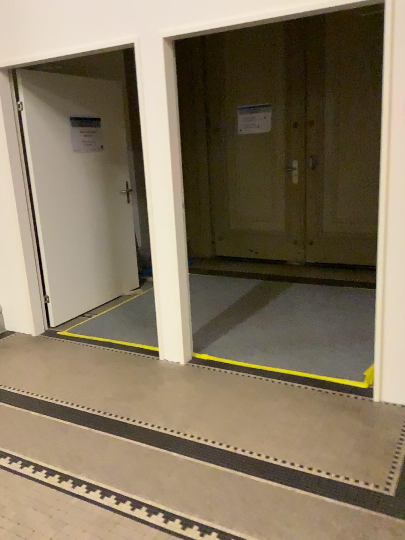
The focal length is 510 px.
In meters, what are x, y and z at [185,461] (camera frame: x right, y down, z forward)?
(-0.08, 0.87, 2.31)

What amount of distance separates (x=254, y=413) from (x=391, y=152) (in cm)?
148

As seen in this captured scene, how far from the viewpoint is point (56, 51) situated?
3.25 m

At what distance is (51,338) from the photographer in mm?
3919

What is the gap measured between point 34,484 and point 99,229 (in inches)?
108

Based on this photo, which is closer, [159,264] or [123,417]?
[123,417]

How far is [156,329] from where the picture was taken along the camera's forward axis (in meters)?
3.35

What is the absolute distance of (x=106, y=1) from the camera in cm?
301

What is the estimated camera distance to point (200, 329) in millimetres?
3897

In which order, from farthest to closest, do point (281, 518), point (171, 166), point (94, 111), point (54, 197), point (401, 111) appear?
point (94, 111), point (54, 197), point (171, 166), point (401, 111), point (281, 518)

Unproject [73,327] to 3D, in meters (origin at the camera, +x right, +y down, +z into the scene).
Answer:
(-1.06, 0.47, 4.13)

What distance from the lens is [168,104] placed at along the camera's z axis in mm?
2976

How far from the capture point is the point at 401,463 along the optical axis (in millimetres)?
2211

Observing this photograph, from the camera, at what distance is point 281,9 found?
251 centimetres

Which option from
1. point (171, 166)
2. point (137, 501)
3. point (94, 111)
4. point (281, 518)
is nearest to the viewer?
point (281, 518)

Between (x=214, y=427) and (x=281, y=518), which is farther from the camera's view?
(x=214, y=427)

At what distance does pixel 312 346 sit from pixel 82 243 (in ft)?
7.11

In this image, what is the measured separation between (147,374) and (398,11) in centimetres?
239

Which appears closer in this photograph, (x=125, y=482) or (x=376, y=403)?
(x=125, y=482)

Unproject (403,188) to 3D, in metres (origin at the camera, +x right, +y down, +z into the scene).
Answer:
(0.95, -0.39, 2.42)

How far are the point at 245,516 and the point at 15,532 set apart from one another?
2.88 ft

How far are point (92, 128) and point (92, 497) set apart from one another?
10.5 feet

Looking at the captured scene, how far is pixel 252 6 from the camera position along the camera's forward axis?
260 centimetres
